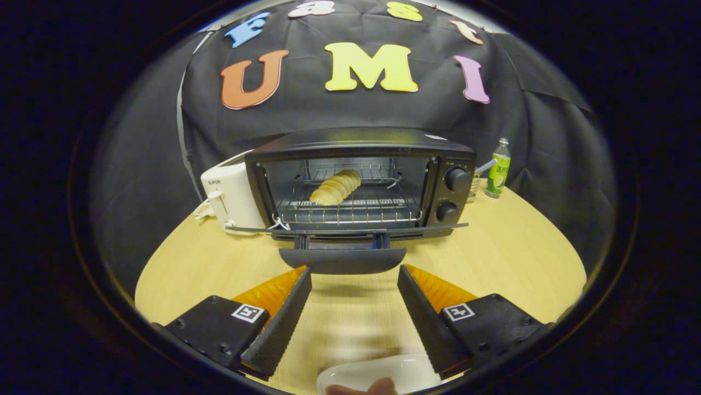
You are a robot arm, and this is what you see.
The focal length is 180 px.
**I'd like the distance from the camera to the point at (366, 295). In mm, please. Just the number.**
211

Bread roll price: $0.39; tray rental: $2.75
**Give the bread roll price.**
The bread roll price is $0.39.

**Is the bottle located at (498, 168) nearer than 800 millimeters to the camera or not?**
Yes

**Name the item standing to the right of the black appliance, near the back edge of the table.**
A green bottle

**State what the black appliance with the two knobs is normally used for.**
It is normally used for baking, toasting or heating food.

**How far does the camera sit from the point at (294, 89) (mm)? Just the number.**
492

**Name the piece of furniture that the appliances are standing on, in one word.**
Table

